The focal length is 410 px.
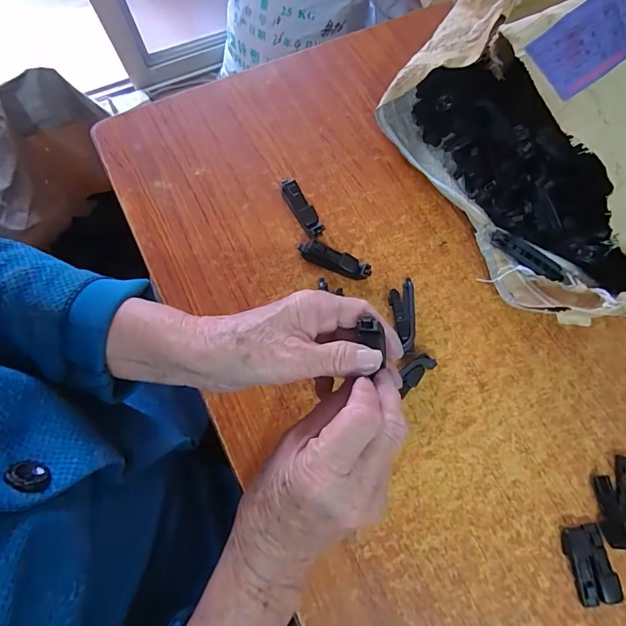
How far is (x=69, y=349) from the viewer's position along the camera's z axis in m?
0.28

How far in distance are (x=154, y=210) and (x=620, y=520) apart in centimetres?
49.9

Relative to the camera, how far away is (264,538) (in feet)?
0.84

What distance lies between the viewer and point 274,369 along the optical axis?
25.9 centimetres

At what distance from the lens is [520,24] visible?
0.28 metres

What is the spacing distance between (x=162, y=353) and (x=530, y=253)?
342mm

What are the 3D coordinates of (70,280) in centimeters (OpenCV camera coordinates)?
(-16.3, -2.5, 28.5)

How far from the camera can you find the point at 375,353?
0.27 metres

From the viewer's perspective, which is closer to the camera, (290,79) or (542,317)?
(542,317)

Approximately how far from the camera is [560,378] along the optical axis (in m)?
0.38

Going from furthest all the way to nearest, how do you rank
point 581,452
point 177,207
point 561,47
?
point 177,207 > point 581,452 > point 561,47

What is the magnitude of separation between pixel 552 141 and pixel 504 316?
0.17m

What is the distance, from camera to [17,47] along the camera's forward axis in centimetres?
131.6

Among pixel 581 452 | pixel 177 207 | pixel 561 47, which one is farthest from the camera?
pixel 177 207

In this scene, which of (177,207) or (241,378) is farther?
(177,207)

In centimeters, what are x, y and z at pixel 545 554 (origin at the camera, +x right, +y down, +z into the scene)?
(18.8, 19.1, 34.7)

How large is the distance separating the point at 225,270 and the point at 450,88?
31.8cm

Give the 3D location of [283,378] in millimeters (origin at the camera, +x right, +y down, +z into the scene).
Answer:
(-18, 38, 264)

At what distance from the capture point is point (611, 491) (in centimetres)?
34.8

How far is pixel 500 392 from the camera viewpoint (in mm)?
379

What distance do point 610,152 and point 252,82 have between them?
1.207ft

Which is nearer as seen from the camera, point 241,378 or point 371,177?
point 241,378

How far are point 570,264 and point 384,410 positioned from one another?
278mm
